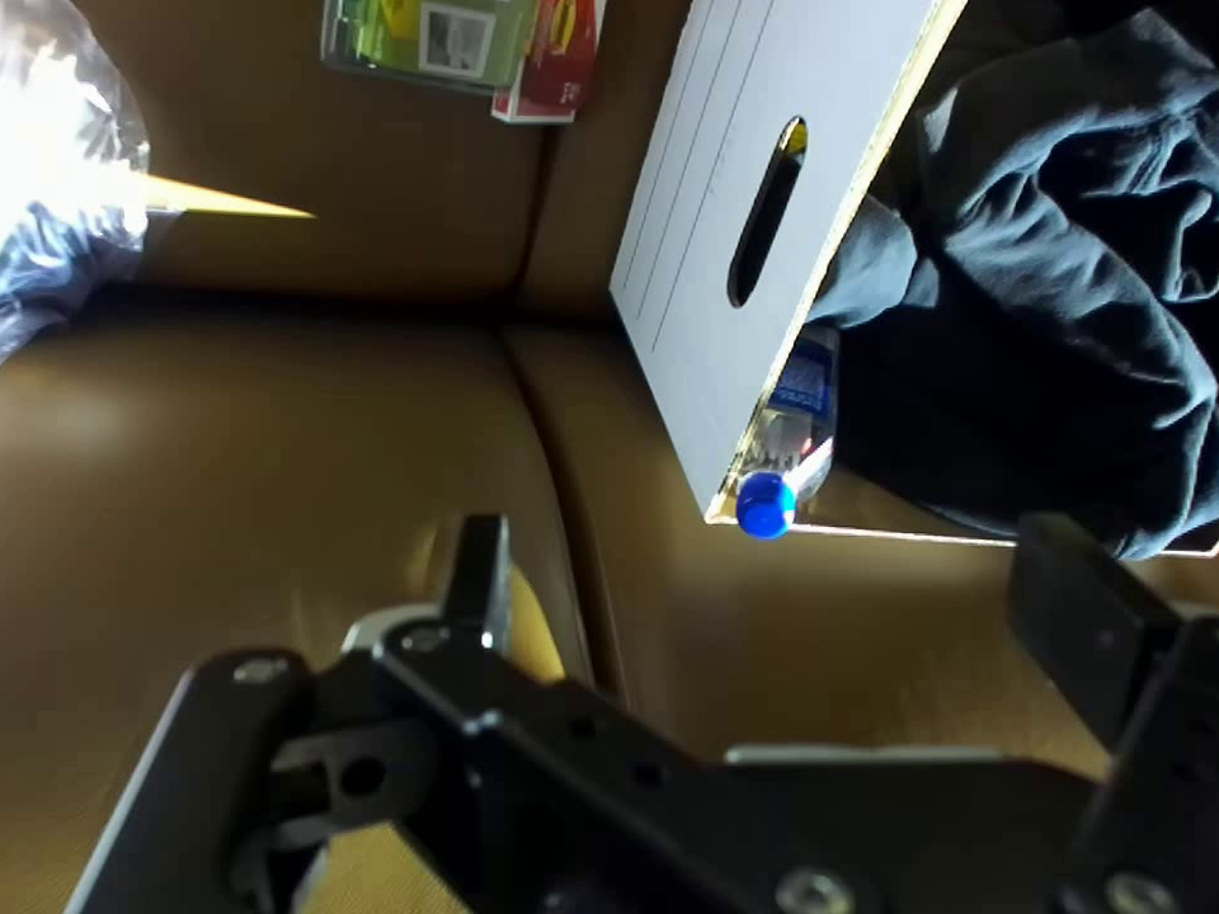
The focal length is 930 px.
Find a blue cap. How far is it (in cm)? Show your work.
Location: (763, 493)
Edge pixels: (765, 472), (765, 538)
Apparent span = 538 − 472 = 66 px
True span ≈ 4.0 cm
Depth = focal length × true span / apparent span = 930 × 4.0 / 66 = 56.4 cm
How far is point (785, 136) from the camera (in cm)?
52.7
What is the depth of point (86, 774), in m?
0.40
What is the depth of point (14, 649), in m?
0.42
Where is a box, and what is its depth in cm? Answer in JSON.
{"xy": [785, 61], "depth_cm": 52.6}
